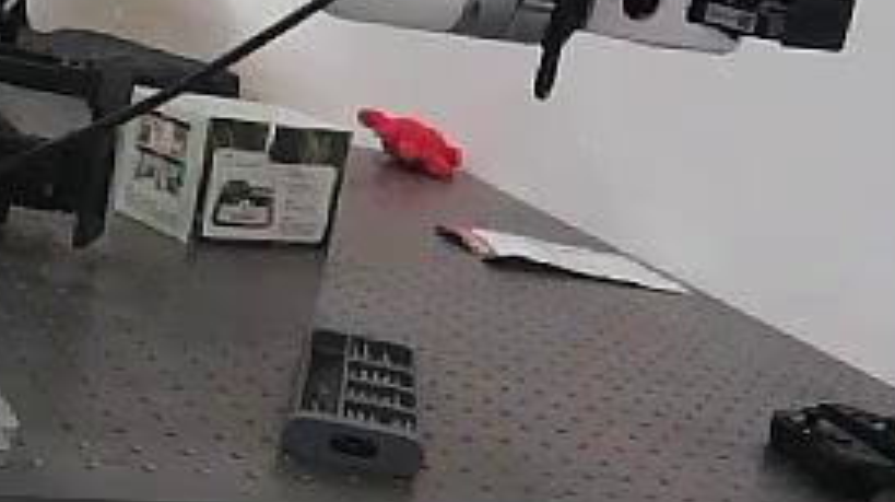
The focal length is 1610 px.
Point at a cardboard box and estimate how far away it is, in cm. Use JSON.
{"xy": [214, 168], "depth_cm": 117.1}
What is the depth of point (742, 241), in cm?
139.6
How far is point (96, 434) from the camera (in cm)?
74.6
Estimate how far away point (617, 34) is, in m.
0.862
